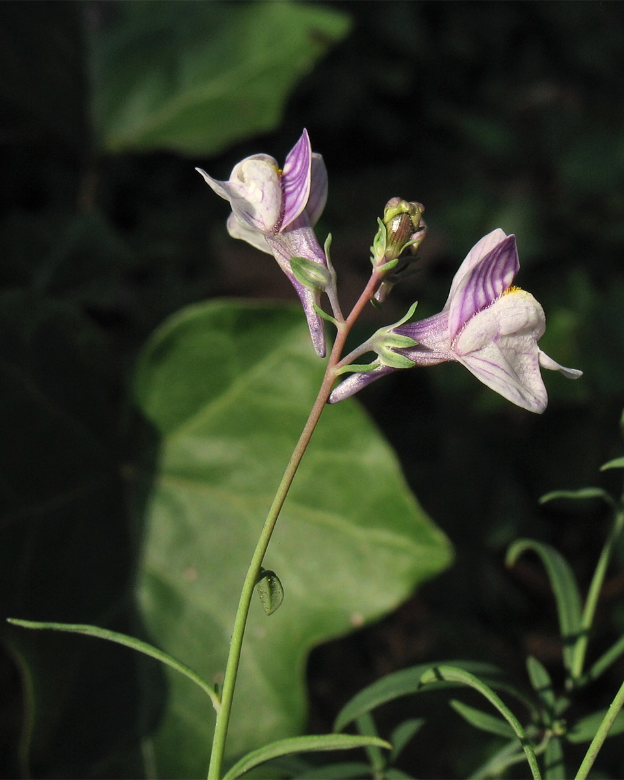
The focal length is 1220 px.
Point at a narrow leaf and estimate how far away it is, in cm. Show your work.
Location: (126, 644)
Opposite edges: (8, 617), (220, 702)
Span in the image = √((220 - 8)² + (702 - 617)²) = 228 px
Physical span ≈ 1.7 cm
Depth = focal length × physical span / span in the image = 1220 × 1.7 / 228 = 9.1 cm
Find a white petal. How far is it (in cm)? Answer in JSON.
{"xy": [506, 350], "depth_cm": 9.6}
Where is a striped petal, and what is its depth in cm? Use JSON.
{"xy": [481, 280], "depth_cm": 9.6}
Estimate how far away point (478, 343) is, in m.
0.095
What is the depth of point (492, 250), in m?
0.094
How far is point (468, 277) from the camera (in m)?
0.095
